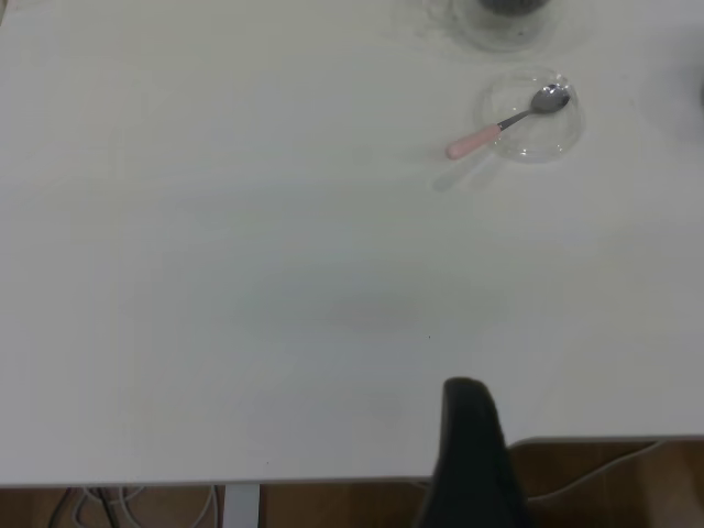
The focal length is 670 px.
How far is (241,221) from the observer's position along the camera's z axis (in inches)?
21.28

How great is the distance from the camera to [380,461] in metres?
0.460

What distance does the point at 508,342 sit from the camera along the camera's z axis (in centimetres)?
49.4

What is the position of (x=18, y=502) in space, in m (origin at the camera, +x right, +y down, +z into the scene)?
(-0.574, 0.388, 1.143)

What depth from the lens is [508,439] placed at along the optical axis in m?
0.465

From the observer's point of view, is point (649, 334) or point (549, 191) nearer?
point (649, 334)

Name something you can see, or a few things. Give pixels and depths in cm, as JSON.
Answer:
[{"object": "spoon", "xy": [497, 130], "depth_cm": 57.0}]

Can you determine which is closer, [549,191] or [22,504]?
[549,191]

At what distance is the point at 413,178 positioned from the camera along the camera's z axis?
555 mm

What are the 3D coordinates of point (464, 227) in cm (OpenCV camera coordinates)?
(8.4, -3.6, 53.5)

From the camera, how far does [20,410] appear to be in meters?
0.479

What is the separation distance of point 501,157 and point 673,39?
208 mm

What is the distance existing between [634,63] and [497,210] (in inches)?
7.82

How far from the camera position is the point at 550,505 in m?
1.095

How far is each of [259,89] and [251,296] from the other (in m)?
0.199

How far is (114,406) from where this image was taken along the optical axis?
47.9 centimetres

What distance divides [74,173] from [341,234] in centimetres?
23.0

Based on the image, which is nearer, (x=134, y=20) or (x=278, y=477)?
(x=278, y=477)
